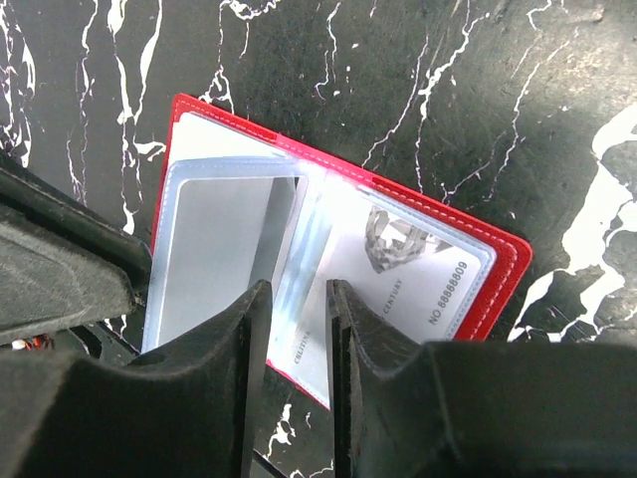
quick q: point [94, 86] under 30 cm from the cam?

Yep

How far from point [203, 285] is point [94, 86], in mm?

~143 mm

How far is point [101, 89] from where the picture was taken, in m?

~0.204 m

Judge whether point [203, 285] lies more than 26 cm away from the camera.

Nope

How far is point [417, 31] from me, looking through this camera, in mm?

~125 mm

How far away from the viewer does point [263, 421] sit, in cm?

~20.4 cm

